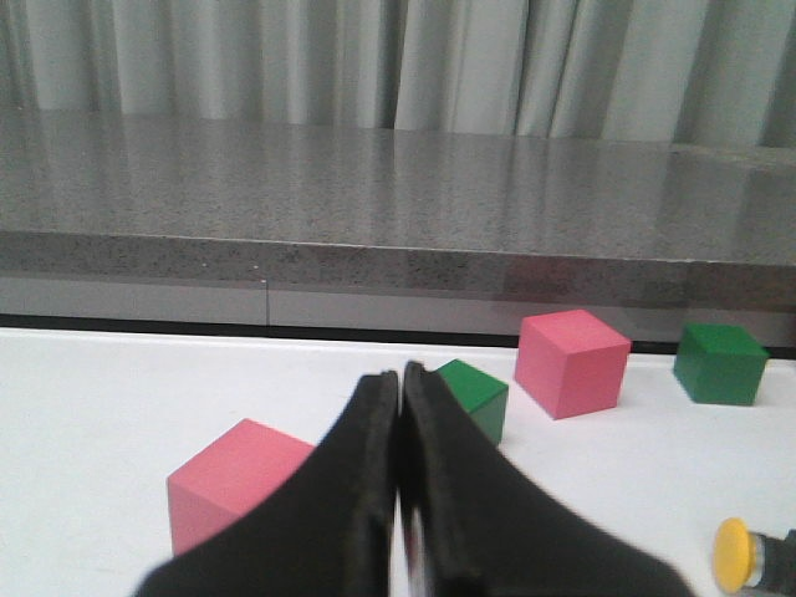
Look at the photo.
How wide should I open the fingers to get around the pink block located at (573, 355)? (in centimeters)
8.2 centimeters.
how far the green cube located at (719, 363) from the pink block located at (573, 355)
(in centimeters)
13.1 centimeters.
